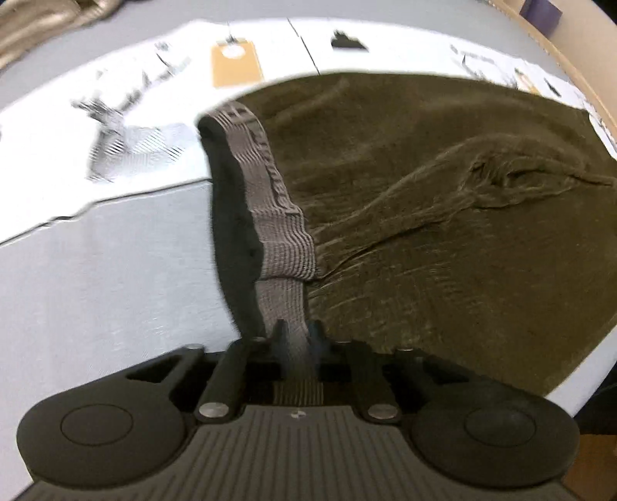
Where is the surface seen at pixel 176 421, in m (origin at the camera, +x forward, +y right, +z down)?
(0.055, -0.029, 0.038)

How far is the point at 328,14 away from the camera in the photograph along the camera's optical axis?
1.151 ft

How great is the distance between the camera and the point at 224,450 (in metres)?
0.048

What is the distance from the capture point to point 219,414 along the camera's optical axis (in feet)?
0.198

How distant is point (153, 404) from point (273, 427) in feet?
0.103

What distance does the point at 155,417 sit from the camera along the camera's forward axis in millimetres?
55

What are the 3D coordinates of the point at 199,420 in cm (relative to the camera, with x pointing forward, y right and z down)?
(5.8, -2.4, 3.9)

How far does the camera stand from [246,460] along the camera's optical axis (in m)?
0.046

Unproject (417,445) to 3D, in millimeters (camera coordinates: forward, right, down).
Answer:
(48, 25, 40)

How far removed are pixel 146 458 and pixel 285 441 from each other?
3.0cm

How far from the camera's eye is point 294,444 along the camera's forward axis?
0.052 metres

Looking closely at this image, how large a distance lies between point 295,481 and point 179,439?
0.086ft

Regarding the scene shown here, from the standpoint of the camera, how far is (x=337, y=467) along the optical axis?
4.5 cm

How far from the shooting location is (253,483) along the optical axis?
0.041 m

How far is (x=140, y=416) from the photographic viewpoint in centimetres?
5.4
